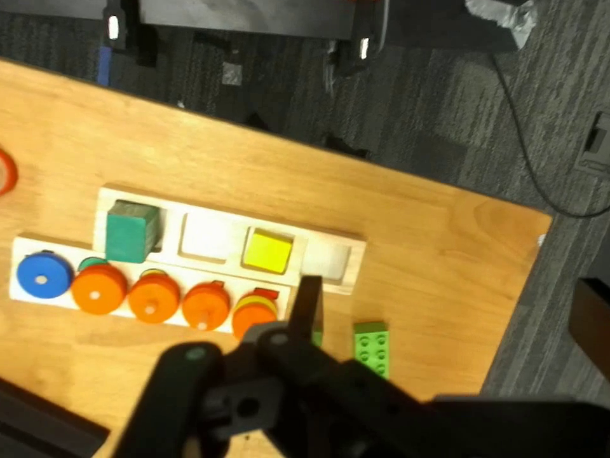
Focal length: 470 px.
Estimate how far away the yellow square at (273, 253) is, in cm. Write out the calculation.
Actual size ≈ 3.5 cm
Edge pixels: (247, 246), (289, 257)
Apparent size = sqrt((289 - 247)^2 + (257 - 246)^2) = 43 px
Depth = focal length * actual size / apparent size = 470 * 3.5 / 43 = 38.3 cm
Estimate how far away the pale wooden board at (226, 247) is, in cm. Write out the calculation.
Actual size ≈ 5.3 cm
Edge pixels: (222, 273), (233, 212)
Apparent size = sqrt((233 - 222)^2 + (273 - 212)^2) = 62 px
Depth = focal length * actual size / apparent size = 470 * 5.3 / 62 = 40.2 cm
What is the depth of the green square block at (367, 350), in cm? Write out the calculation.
Actual size ≈ 3.1 cm
Edge pixels: (354, 351), (388, 350)
Apparent size = sqrt((388 - 354)^2 + (351 - 350)^2) = 34 px
Depth = focal length * actual size / apparent size = 470 * 3.1 / 34 = 42.9 cm
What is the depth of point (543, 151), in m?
1.373
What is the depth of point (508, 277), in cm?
44.9
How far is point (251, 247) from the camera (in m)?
0.383
